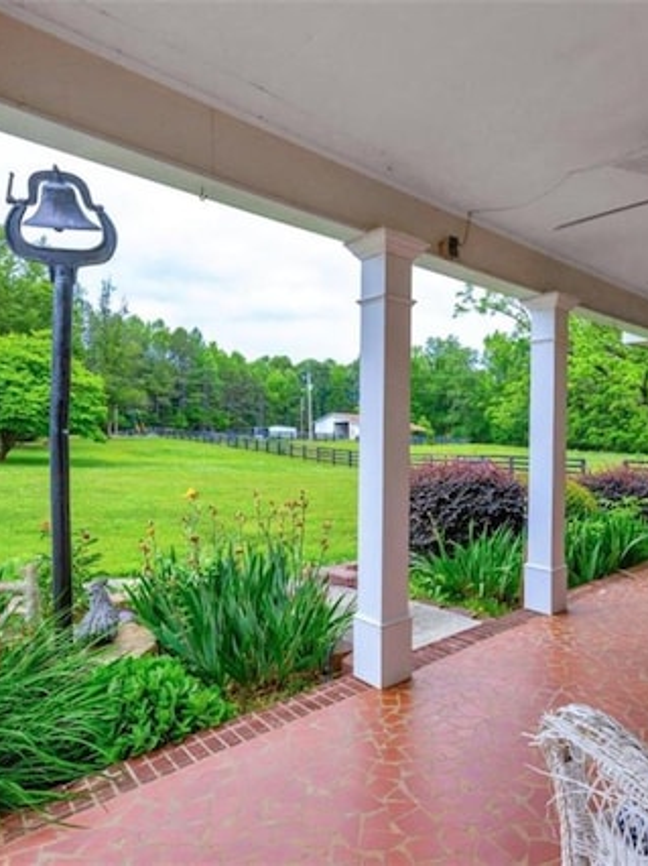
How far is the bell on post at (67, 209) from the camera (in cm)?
293.0
